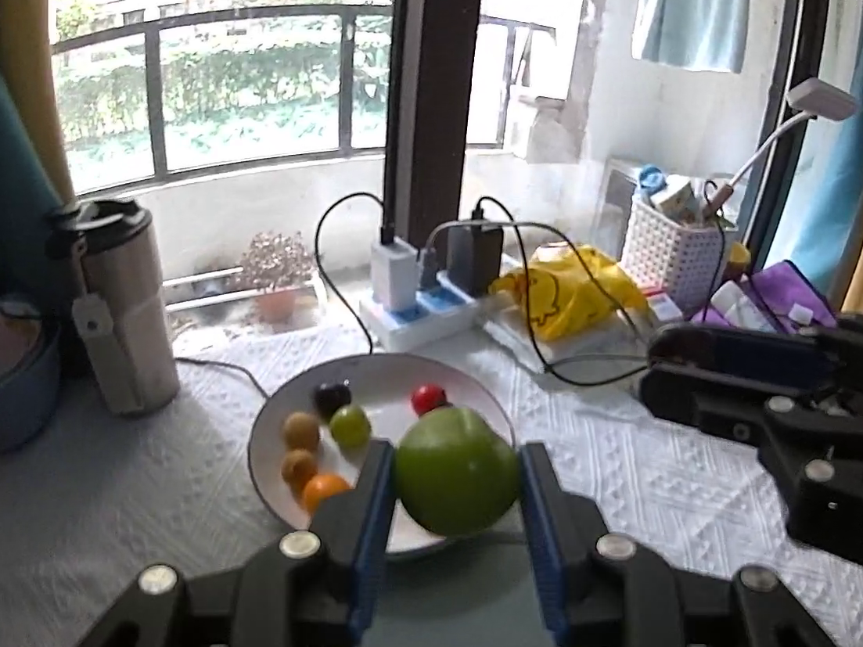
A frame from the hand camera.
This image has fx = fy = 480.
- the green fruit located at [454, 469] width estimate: 3 cm
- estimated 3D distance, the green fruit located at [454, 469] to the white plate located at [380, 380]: 27 cm
